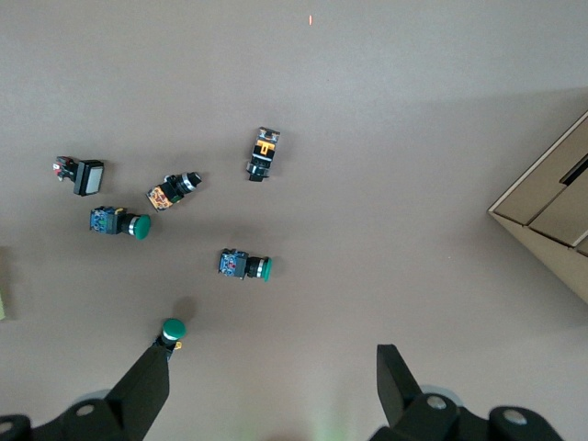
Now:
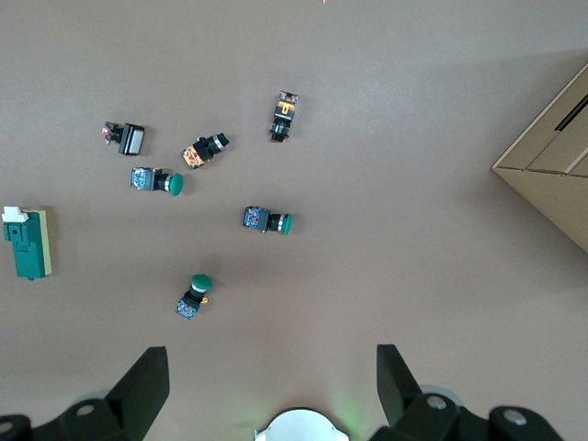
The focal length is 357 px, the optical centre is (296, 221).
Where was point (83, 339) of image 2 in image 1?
[45, 383]
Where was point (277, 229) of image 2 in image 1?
[255, 275]
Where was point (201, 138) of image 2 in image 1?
[169, 177]
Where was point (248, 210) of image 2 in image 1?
[224, 256]
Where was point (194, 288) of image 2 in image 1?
[165, 335]
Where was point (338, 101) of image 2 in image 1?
[324, 137]
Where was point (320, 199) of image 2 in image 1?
[302, 242]
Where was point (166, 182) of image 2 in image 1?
[131, 225]
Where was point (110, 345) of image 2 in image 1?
[77, 389]
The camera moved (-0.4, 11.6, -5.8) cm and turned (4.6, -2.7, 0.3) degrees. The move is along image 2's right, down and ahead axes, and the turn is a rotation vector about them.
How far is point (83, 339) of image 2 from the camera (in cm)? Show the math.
Match in image 1: (45, 383)
Lens distortion: small
With the camera's turn undone = (45, 383) rotated by (-4.6, 2.7, -0.3) degrees = (61, 414)
Disparity in y = 414 - 339 = 75 px
Pixels from centre = 414 - 221 = 193 px
Depth = (focal length * move down - pixels from centre * move ahead) / disparity = (357 * 11.6 - 193 * (-5.8)) / 75 = (4141.2 - (-1119.4)) / 75 = 5260.6 / 75 = 70.1 cm
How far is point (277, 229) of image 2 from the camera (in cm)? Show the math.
Match in image 1: (255, 275)
Lens distortion: small
With the camera's turn undone = (255, 275) rotated by (-4.6, 2.7, -0.3) degrees = (272, 305)
Disparity in y = 305 - 229 = 76 px
Pixels from centre = 305 - 221 = 84 px
Depth = (focal length * move down - pixels from centre * move ahead) / disparity = (357 * 11.6 - 84 * (-5.8)) / 76 = (4141.2 - (-487.2)) / 76 = 4628.4 / 76 = 60.9 cm
